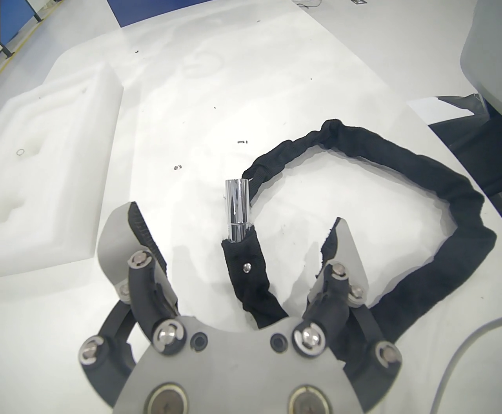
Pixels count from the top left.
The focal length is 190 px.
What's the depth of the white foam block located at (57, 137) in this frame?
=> 22.3 centimeters.
